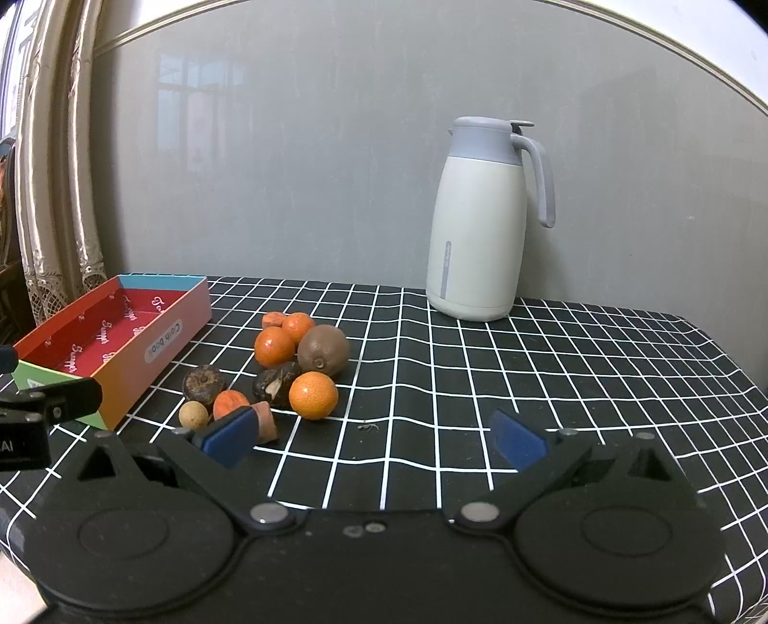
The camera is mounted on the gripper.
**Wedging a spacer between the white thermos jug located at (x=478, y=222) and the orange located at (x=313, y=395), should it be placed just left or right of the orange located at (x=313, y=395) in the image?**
right

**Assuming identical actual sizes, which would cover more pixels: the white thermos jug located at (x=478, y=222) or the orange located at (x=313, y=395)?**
the orange

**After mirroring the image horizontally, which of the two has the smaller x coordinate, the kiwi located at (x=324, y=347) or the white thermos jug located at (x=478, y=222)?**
the white thermos jug

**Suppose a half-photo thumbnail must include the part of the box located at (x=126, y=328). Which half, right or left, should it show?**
left

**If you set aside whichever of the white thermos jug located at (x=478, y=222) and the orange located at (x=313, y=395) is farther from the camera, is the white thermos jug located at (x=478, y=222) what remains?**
no

